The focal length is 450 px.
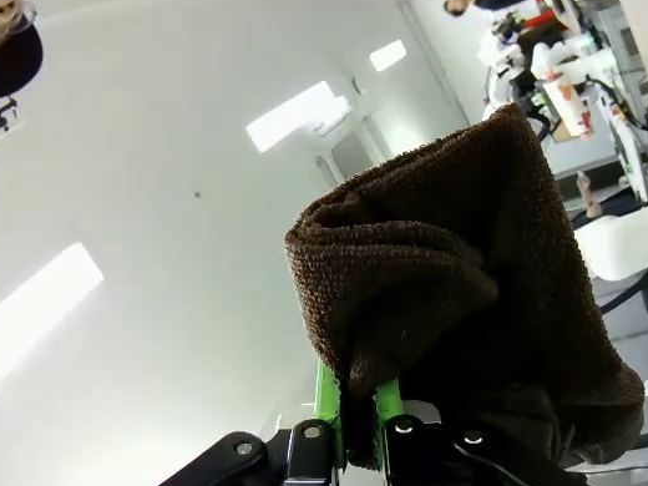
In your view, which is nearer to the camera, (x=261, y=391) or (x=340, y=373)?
(x=340, y=373)

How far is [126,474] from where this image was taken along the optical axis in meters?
1.49

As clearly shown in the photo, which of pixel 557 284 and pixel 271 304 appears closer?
pixel 557 284

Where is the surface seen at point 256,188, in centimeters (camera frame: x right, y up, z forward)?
(-37.8, 30.0, 248.4)

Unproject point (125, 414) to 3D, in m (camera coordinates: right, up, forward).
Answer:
(-0.786, -0.671, 1.578)

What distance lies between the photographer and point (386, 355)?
0.12 m

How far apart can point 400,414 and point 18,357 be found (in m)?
1.66

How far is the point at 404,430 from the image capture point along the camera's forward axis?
0.326ft

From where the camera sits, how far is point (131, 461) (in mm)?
1524

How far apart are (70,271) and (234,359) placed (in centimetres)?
88.5

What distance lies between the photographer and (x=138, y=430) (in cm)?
159.9

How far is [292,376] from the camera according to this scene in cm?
233.9

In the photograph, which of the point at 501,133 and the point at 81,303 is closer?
the point at 501,133

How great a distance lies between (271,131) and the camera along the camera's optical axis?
268.7cm

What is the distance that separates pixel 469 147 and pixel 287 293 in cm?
239.4

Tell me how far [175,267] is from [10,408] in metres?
0.96

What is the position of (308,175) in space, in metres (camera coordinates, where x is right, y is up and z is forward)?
(-0.101, 0.434, 2.871)

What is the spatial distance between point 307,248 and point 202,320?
2.00m

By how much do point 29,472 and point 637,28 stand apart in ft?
6.66

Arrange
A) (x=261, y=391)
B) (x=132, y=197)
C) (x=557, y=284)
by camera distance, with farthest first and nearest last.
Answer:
(x=261, y=391), (x=132, y=197), (x=557, y=284)

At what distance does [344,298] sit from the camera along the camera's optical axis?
0.381ft

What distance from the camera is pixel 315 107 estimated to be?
3084 millimetres

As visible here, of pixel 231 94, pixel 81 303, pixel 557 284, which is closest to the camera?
pixel 557 284
